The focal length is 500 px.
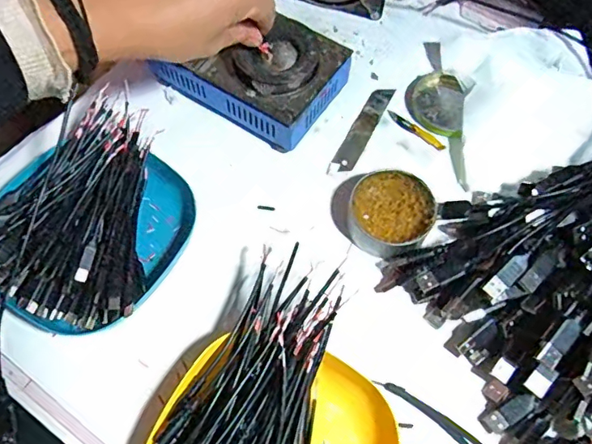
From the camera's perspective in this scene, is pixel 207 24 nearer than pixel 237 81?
Yes

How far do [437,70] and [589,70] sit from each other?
4.91 inches

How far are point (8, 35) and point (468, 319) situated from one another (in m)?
0.323

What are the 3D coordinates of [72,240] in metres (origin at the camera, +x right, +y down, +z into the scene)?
(-0.157, 0.013, 0.354)

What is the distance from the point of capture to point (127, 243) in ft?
1.203

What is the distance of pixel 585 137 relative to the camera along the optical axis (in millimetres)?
426

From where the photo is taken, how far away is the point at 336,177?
1.361 ft

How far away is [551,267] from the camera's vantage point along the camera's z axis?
13.04 inches

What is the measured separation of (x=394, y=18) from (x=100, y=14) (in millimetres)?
306

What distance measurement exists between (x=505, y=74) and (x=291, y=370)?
32.6 cm

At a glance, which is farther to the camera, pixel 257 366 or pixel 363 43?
pixel 363 43

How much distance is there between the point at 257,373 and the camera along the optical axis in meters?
0.305

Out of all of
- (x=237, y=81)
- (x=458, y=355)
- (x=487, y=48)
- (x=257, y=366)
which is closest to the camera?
(x=257, y=366)

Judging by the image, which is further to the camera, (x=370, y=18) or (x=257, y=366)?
(x=370, y=18)

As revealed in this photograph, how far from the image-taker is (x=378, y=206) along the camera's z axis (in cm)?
39.2

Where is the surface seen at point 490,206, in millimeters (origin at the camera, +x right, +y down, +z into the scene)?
(144, -12, 374)

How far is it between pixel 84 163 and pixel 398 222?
24.0cm

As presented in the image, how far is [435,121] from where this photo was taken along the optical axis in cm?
43.6

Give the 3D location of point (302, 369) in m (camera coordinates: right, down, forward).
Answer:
(0.004, 0.091, 0.311)

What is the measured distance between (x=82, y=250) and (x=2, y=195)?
7.7 cm

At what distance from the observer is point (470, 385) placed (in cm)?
34.4

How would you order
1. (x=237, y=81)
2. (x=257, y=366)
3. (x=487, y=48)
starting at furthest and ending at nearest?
(x=487, y=48)
(x=237, y=81)
(x=257, y=366)

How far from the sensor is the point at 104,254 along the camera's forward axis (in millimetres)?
358
